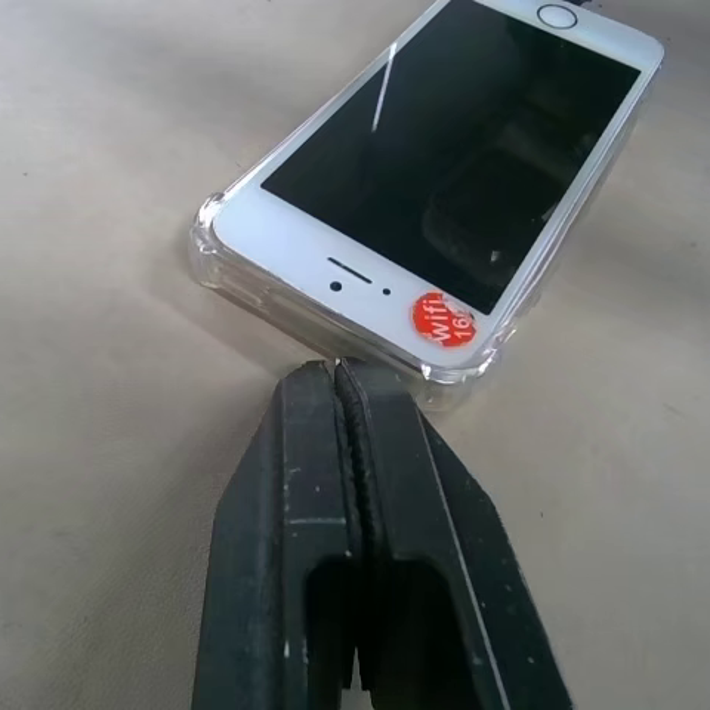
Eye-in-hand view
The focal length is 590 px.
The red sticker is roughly 0.5 inches across.
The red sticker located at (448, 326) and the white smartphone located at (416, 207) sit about 1.2 inches from each other.
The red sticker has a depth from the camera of 4.1 inches.
